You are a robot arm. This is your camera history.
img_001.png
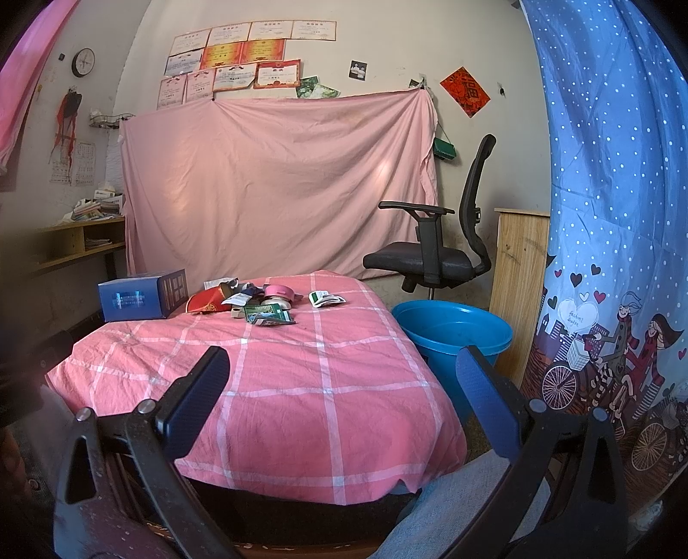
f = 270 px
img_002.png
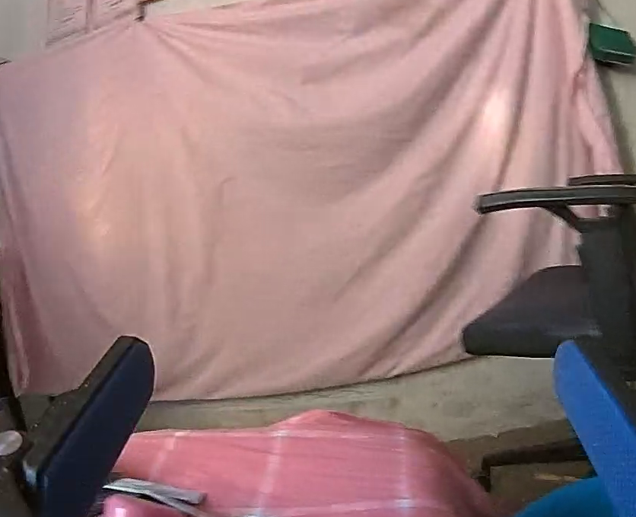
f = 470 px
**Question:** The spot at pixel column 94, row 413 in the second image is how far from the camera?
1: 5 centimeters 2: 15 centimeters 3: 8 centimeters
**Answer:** 3

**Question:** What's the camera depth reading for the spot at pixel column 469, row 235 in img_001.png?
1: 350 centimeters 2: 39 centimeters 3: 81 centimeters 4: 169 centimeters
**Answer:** 3

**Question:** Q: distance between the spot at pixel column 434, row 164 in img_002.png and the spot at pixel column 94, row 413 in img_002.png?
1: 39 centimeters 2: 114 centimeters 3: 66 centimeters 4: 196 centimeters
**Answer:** 2

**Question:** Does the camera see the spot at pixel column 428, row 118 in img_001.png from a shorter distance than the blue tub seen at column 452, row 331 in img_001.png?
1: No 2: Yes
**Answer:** 1

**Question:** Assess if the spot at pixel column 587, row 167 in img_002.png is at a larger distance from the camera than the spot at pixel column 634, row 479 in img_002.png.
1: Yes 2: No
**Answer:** 1

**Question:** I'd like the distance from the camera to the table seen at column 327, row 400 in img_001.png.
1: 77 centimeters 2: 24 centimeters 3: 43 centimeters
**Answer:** 2

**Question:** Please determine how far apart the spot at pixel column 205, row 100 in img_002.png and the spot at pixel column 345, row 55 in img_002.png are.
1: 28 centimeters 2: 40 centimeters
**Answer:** 2

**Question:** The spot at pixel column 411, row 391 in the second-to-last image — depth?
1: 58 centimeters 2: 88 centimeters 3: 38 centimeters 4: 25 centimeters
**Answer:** 4

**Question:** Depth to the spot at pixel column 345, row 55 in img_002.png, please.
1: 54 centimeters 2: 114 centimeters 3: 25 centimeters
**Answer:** 2

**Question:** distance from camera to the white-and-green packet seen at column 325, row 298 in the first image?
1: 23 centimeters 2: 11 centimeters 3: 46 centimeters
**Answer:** 3

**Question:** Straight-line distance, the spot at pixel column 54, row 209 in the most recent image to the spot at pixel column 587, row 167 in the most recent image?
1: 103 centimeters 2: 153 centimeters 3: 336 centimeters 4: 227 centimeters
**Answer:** 2

